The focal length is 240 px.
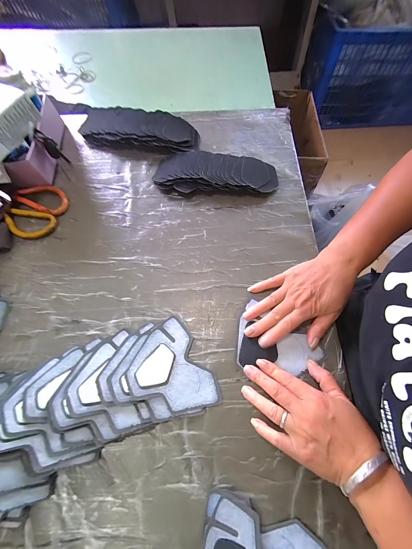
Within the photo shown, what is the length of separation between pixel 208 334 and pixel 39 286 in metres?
0.27

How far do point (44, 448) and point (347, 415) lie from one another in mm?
341

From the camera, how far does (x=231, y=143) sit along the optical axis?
1.559ft

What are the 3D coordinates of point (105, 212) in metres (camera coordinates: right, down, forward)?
(-0.172, -0.110, 0.436)

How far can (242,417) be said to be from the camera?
0.30 metres

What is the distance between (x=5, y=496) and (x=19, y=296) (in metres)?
0.24

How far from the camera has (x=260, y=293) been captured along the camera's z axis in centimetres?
35.9

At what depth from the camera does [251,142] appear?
1.556 feet

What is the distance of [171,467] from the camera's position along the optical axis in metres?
0.29

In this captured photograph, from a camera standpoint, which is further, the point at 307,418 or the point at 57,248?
the point at 57,248

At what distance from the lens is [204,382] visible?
32.1 cm

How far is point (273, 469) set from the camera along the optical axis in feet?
0.91

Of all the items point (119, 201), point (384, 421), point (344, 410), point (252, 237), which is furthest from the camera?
point (119, 201)

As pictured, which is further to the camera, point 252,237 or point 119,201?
point 119,201

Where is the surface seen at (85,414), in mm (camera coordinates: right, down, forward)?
(-140, 166, 299)

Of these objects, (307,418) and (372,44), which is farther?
(372,44)

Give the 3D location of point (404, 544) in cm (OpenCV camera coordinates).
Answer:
(16.8, 22.8, 18.7)

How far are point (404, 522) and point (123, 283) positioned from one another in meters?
0.41

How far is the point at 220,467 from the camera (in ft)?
0.94

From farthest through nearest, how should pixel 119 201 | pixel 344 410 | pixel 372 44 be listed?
pixel 372 44 → pixel 119 201 → pixel 344 410

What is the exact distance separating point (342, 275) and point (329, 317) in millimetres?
60

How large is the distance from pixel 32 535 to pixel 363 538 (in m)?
0.36

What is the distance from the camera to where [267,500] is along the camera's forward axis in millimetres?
268
